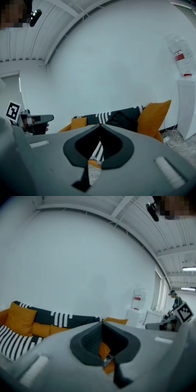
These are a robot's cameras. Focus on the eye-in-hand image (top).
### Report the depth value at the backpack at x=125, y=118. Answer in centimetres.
61 cm.

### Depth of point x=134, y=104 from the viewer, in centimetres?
It's roughly 85 cm from the lens.

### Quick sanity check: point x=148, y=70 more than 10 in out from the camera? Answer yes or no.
yes

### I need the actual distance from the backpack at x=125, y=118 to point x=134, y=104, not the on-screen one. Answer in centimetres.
I'd say 39 cm.

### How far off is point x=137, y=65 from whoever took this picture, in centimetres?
Somewhere near 69 cm.

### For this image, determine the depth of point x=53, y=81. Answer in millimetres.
1835 mm or so.

